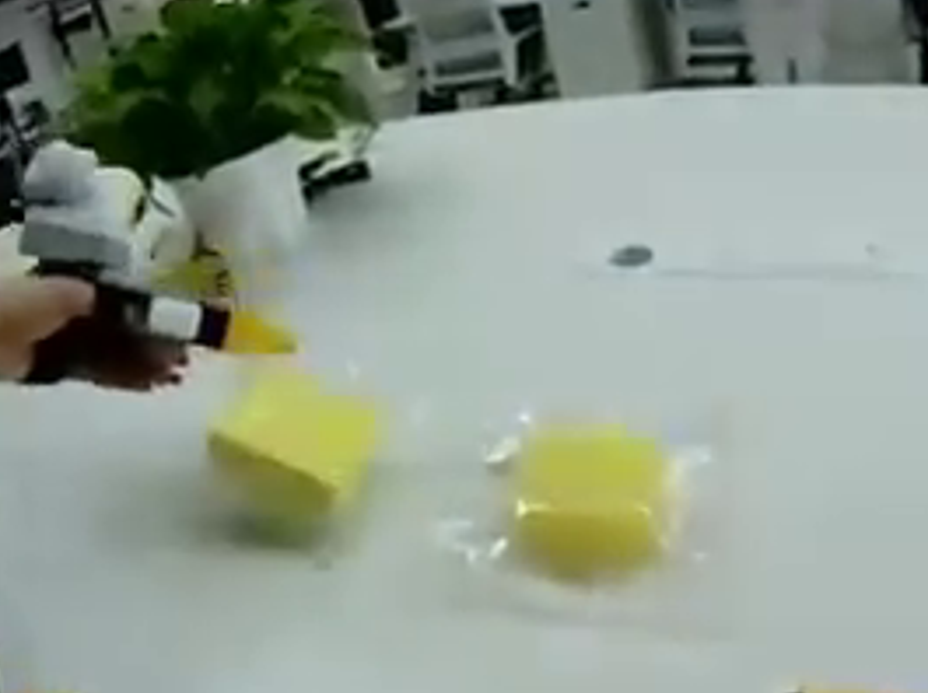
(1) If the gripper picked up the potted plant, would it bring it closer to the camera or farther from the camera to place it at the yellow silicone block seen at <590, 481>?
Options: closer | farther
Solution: closer
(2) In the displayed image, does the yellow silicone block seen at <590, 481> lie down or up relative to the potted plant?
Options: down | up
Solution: down
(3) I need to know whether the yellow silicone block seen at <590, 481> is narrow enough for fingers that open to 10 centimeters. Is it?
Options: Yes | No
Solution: Yes
